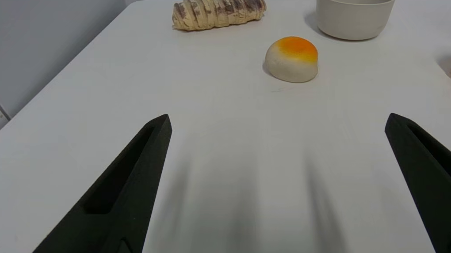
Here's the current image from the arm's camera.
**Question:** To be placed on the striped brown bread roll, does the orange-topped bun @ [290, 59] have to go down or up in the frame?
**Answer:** up

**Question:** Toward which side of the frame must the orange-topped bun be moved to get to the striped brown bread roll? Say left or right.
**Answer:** left

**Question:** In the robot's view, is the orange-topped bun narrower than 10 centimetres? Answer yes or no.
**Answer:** yes

